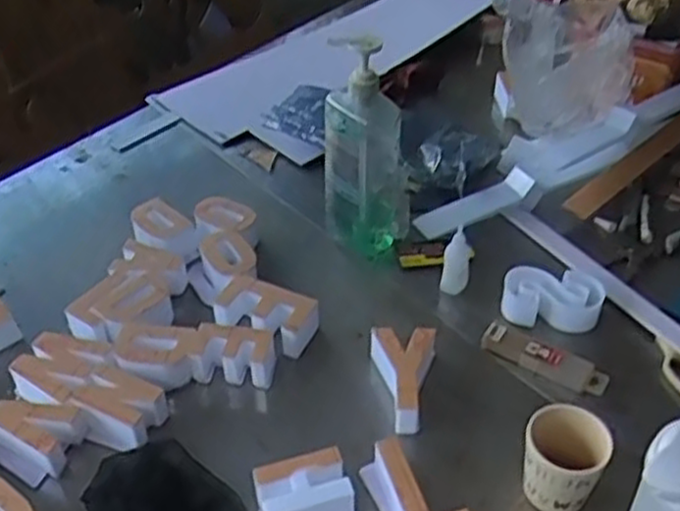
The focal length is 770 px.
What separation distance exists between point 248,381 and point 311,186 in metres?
0.370

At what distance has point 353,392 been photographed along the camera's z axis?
0.903 meters

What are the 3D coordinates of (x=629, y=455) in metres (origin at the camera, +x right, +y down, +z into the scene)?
(0.304, 0.209, 0.806)

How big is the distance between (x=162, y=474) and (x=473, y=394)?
340mm

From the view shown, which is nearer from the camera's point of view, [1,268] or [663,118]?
[1,268]

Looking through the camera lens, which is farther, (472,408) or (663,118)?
(663,118)

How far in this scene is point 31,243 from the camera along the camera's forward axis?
107.7 centimetres

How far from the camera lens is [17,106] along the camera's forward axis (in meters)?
1.973

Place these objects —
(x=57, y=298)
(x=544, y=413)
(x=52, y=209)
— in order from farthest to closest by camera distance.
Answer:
(x=52, y=209)
(x=57, y=298)
(x=544, y=413)

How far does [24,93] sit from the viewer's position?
197.7 cm

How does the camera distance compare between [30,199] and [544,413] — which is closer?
[544,413]

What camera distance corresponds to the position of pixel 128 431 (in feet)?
2.537

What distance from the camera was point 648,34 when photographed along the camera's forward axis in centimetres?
121.0

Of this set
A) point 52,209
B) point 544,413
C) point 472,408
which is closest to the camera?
point 544,413

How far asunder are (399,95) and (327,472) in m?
0.832

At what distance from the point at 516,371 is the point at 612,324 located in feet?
0.442

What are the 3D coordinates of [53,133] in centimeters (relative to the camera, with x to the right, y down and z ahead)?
(-76.3, -32.6, 204.4)

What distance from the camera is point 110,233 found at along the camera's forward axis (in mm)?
1106

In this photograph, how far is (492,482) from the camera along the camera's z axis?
756 mm

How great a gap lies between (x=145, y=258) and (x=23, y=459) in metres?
0.282

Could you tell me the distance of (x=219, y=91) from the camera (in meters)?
1.314

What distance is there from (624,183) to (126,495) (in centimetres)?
75.2

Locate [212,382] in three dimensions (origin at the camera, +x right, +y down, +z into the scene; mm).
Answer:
(-146, 145, 879)
